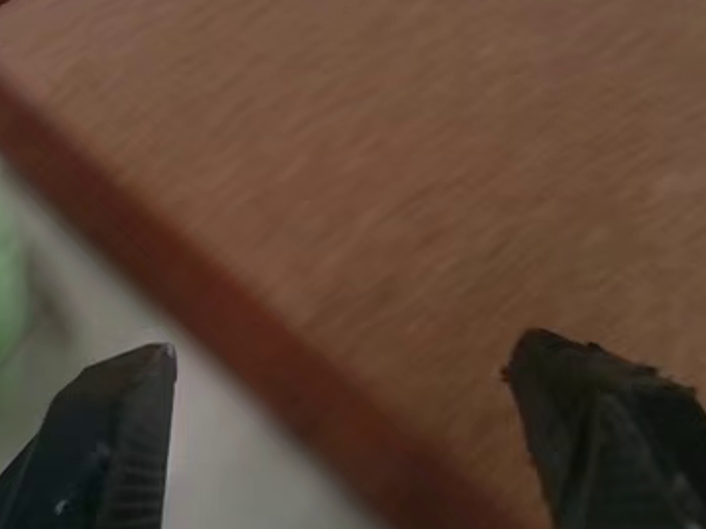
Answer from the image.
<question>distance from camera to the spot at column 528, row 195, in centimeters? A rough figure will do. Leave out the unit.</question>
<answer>21</answer>
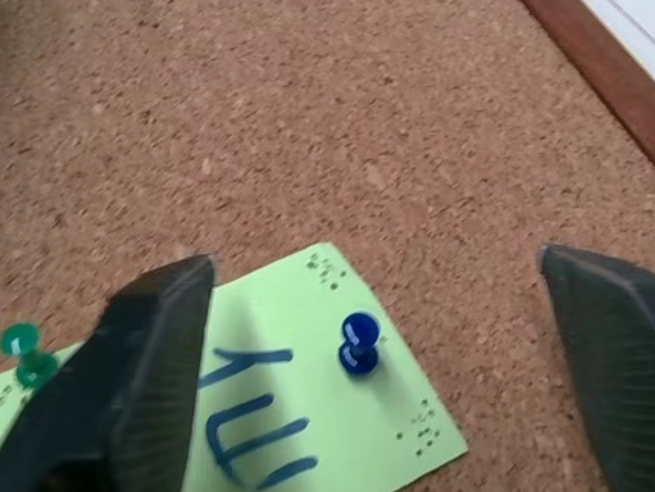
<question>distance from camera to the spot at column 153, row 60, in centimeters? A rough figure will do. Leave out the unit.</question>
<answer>17</answer>
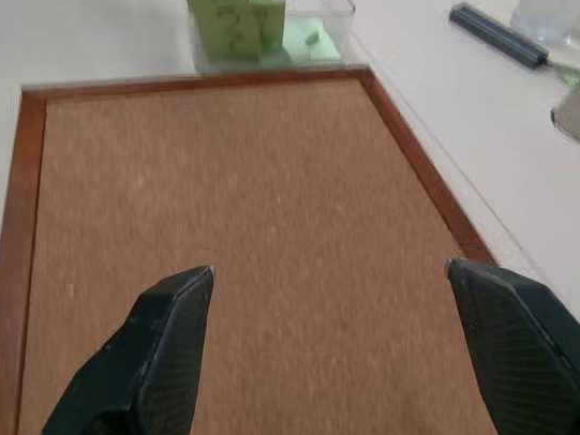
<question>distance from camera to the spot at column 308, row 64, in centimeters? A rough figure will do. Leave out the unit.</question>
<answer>39</answer>
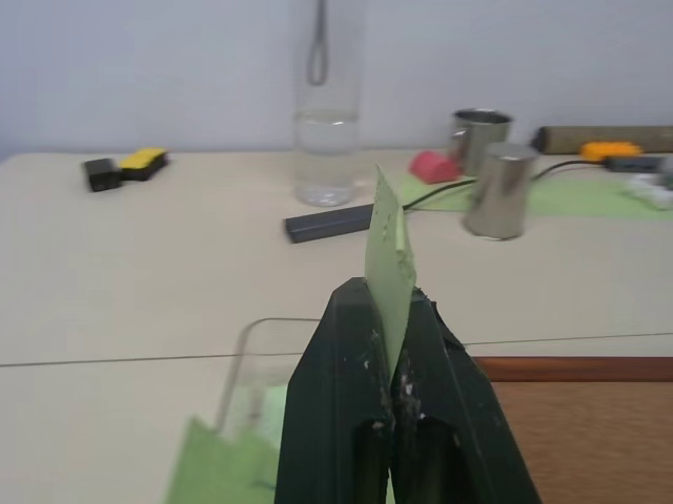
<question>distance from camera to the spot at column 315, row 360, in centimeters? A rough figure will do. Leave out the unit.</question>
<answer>7</answer>
